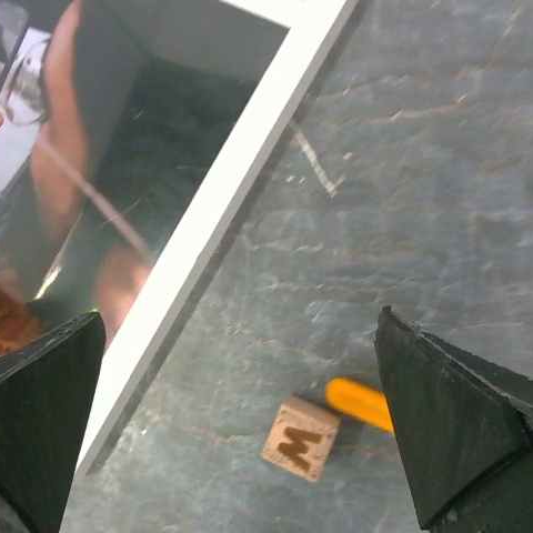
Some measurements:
Prompt: Work out how far the block is from the camera's viewpoint. Answer in cm. Tell me briefly.
Response: Looks like 23.7 cm.

Prompt: 2 cm of clearance, enough for the block? Answer yes or no.
Response: No

Prompt: distance the yellow-handled screwdriver at column 351, row 399 and the block at column 302, row 435
Answer in cm. Tell me briefly.
Response: Straight line: 3.3 cm.

Prompt: I'd like the distance from the camera to the yellow-handled screwdriver. Answer in cm. Tell me briefly.
Response: Roughly 24.9 cm.

